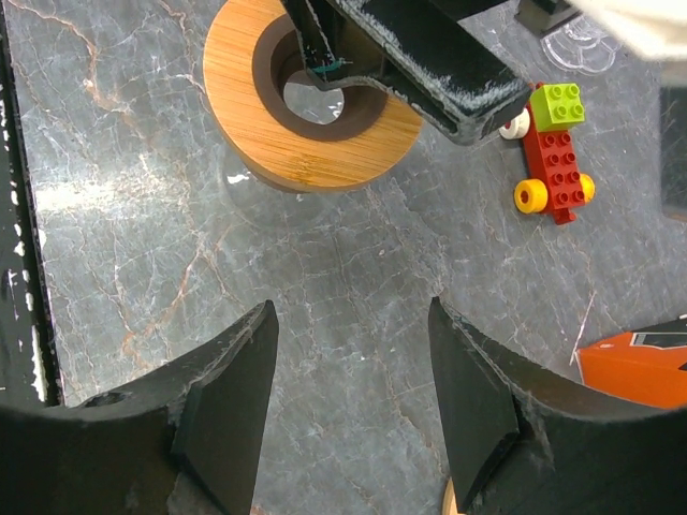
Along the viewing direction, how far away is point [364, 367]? About 34 centimeters
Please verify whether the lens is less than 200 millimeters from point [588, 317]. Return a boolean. False
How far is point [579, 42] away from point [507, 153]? About 14 centimeters
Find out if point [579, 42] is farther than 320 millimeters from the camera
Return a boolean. True
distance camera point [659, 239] About 42 centimeters
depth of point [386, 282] About 35 centimeters
